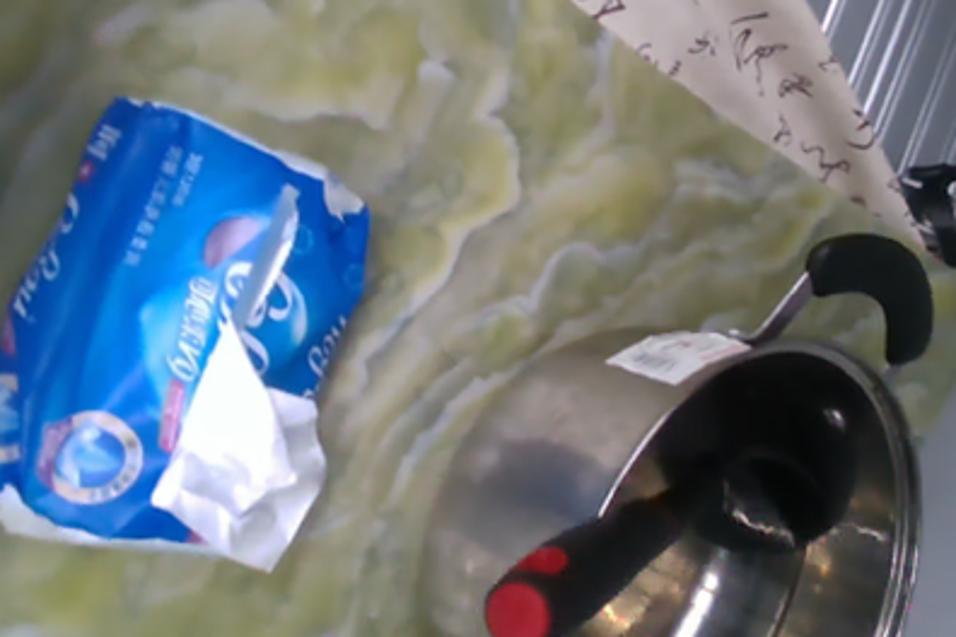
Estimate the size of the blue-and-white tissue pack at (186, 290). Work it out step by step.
Physical size ≈ 14.1 cm
Edge pixels: (129, 543), (223, 129)
Apparent size = √((223 - 129)² + (543 - 129)²) = 425 px
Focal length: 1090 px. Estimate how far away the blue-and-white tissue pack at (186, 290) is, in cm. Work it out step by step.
Depth = focal length · physical size / apparent size = 1090 · 14.1 / 425 = 36.2 cm
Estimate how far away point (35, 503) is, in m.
0.353
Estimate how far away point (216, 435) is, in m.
0.370
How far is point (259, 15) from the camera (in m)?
0.404
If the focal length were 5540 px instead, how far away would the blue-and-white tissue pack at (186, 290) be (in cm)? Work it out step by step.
Depth = focal length · physical size / apparent size = 5540 · 14.1 / 425 = 183.8 cm
